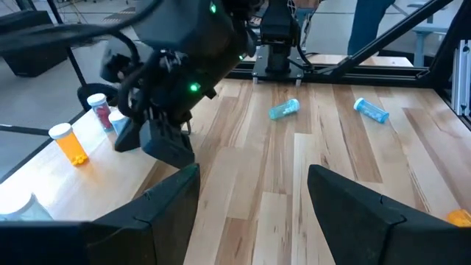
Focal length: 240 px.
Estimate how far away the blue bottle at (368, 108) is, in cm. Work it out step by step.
Actual span ≈ 6.5 cm
Edge pixels: (355, 102), (386, 118)
Apparent span = √((386 − 355)² + (118 − 102)²) = 35 px
Depth = focal length × actual span / apparent span = 240 × 6.5 / 35 = 44.6 cm
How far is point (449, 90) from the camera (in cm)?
52.2
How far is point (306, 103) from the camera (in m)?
0.53
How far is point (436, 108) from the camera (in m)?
0.49
